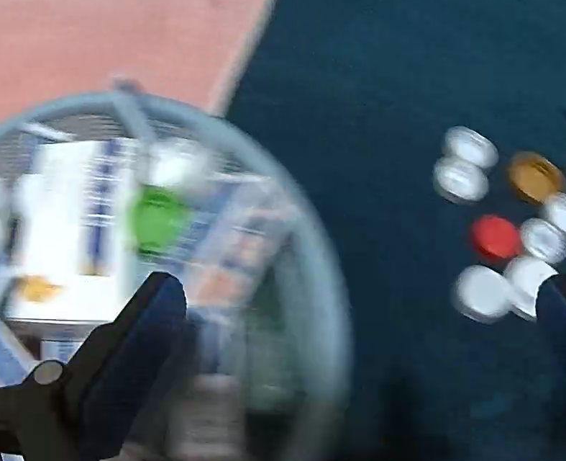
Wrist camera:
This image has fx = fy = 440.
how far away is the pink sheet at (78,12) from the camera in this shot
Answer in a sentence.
The distance between the lens and the pink sheet at (78,12) is 15.4 in.
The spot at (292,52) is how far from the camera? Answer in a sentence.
The spot at (292,52) is at a depth of 14.1 in.
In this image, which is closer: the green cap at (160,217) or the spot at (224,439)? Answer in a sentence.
The green cap at (160,217) and the spot at (224,439) differ in depth, and the closer of them is the spot at (224,439).
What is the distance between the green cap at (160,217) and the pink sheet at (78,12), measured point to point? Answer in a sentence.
A straight line from the green cap at (160,217) to the pink sheet at (78,12) would be 12.9 in long.
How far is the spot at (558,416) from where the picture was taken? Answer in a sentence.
The camera sees the spot at (558,416) at a depth of 8.3 in.
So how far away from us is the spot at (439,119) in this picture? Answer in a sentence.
The spot at (439,119) has a depth from the camera of 12.6 in.
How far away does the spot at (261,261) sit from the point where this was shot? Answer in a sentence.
Looking through the camera, the spot at (261,261) is about 7.4 in away.
